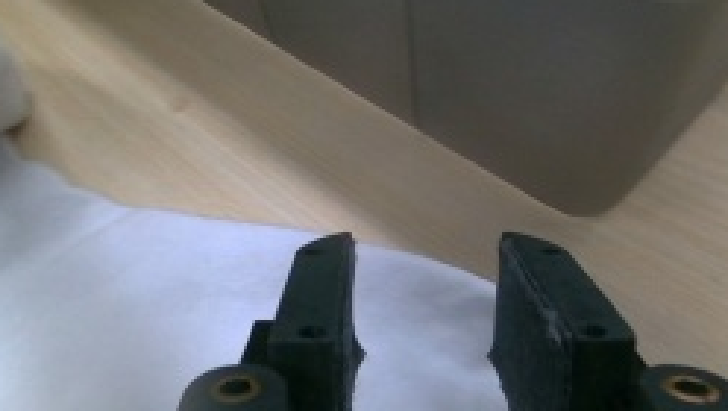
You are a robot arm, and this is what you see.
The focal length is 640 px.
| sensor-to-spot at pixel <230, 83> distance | 198 mm |
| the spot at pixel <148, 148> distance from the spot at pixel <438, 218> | 86 mm |
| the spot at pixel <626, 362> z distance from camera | 72 mm |
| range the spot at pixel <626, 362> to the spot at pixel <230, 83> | 154 mm |
